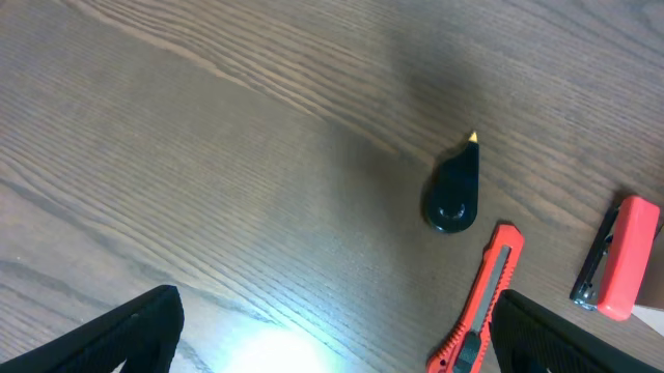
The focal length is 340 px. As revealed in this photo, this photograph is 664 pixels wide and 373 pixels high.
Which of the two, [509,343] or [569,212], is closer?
[509,343]

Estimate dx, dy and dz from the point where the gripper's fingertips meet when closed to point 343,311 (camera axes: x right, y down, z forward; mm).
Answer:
(9, 74, 197)

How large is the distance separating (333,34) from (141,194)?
0.811ft

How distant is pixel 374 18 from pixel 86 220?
34.7 centimetres

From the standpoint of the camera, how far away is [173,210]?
31.5cm

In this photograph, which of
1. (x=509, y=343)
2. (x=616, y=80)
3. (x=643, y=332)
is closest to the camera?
(x=509, y=343)

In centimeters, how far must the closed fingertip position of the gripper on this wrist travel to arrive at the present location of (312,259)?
20.9

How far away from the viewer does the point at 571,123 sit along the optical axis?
1.045ft

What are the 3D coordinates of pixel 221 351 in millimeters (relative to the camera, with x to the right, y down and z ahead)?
(-97, 142, 289)

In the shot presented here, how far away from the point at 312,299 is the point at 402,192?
4.93 inches

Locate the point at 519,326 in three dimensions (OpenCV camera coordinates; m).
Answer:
(0.045, 0.034, 0.081)

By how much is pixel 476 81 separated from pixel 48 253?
0.44 metres

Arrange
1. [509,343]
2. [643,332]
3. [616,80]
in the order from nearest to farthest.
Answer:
[509,343]
[643,332]
[616,80]

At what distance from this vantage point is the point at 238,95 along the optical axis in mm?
336

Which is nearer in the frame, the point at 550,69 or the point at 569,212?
the point at 569,212

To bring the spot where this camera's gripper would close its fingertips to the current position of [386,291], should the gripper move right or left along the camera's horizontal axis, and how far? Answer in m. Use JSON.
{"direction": "right", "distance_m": 0.047}

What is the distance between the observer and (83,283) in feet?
1.00

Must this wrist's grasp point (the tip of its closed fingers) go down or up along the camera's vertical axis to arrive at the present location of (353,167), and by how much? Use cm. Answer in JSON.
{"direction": "up", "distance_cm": 5.3}

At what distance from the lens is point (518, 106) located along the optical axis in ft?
1.06

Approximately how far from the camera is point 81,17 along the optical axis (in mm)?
361

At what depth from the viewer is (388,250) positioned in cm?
30.1

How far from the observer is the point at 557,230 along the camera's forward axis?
29.9 centimetres

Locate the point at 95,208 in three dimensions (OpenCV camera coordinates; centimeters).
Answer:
(-22.7, 2.0, 31.8)

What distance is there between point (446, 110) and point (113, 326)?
0.32m

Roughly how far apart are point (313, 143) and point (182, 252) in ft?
0.52

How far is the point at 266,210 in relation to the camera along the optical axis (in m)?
0.31
